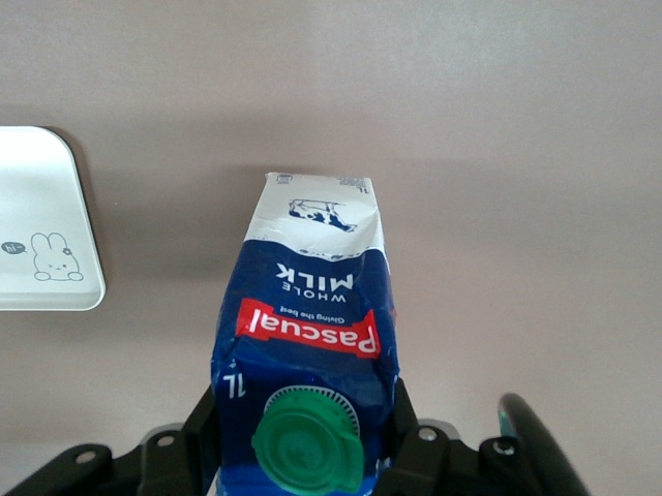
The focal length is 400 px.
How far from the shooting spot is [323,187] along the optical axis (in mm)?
271

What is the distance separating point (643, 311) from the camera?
491 millimetres

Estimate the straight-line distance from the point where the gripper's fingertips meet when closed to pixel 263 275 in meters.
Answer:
0.053

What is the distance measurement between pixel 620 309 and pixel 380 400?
50.0 cm

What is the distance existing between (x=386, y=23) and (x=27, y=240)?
46.6cm

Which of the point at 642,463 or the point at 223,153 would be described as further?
the point at 642,463

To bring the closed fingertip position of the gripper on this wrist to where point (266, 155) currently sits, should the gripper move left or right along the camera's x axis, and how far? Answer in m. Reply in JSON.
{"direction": "left", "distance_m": 0.061}

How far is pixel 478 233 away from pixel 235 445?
0.390 meters

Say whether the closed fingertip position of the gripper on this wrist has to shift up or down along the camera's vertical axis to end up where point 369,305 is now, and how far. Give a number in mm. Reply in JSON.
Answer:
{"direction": "up", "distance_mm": 38}

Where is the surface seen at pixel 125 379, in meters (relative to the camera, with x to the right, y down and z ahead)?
(-0.289, 0.181, 0.552)

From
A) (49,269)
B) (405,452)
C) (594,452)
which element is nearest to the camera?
(405,452)

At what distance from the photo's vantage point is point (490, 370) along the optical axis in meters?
0.532

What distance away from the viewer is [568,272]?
47.3 centimetres

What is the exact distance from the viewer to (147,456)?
0.346 ft

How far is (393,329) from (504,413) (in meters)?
0.048

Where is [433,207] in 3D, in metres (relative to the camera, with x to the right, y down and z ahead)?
(0.111, -0.047, 0.445)

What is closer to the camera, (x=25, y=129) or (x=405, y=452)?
(x=405, y=452)

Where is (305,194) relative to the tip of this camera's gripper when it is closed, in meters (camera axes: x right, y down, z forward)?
(-0.007, -0.094, 0.090)

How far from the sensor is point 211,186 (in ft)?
1.446

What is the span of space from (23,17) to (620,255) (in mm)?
675

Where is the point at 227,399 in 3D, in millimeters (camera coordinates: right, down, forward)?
(-34, 48, 128)

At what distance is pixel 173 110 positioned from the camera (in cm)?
40.9

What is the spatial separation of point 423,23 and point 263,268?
0.321 metres

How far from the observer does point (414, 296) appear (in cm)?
48.9

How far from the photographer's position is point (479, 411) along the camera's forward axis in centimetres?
56.1

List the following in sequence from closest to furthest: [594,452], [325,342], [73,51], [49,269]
[325,342] → [73,51] → [49,269] → [594,452]

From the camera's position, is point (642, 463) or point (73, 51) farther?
point (642, 463)
